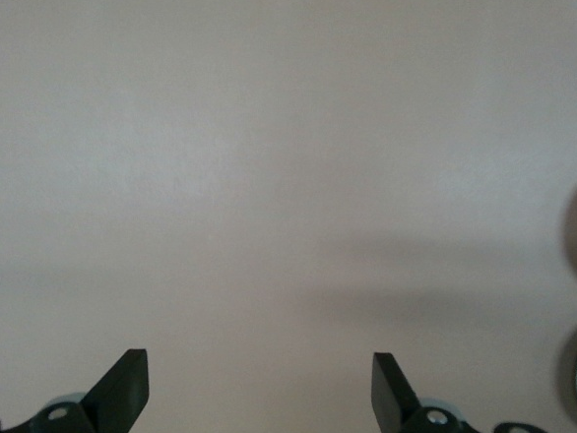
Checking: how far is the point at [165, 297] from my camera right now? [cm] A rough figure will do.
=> I'd estimate 52 centimetres.
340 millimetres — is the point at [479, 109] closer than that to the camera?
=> no
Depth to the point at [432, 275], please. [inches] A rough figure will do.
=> It's roughly 20 inches from the lens.
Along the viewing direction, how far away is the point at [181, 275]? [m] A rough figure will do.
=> About 0.51 metres.
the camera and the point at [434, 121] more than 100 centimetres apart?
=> no
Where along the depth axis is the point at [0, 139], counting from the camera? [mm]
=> The point at [0, 139] sits about 502 millimetres away.
